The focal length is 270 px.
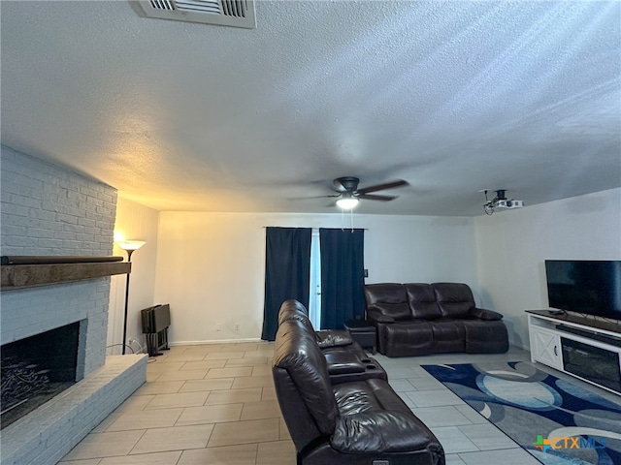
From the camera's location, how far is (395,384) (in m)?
3.21

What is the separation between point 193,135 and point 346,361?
2.38 metres

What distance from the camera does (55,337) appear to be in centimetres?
256

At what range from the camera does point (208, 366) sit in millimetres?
3752

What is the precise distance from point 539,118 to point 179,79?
77.3 inches

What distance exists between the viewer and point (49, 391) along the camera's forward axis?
92.1 inches

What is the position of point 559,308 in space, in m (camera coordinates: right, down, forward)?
(3.49, 1.07, 3.78)

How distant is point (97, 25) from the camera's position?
94 centimetres

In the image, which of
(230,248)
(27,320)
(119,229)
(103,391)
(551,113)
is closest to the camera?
(551,113)

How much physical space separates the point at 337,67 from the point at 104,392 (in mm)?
3295

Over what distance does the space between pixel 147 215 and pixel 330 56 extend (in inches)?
168

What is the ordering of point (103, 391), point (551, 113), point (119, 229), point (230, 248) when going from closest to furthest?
point (551, 113) < point (103, 391) < point (119, 229) < point (230, 248)

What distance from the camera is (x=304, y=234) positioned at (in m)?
5.02

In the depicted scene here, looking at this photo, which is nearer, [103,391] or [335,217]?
[103,391]

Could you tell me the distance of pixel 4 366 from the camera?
6.89 ft

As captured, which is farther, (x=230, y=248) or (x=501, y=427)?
(x=230, y=248)

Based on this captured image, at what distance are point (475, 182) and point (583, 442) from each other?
2417 mm

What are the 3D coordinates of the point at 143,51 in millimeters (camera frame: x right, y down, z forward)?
(-660, -714, 1062)

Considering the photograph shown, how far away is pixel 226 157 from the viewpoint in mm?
2186

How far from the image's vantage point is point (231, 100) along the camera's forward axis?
4.55 ft

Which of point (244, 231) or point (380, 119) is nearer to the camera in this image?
point (380, 119)

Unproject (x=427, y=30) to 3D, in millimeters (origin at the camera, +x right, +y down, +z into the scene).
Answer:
(418, -723, 962)

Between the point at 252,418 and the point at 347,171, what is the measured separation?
8.19ft
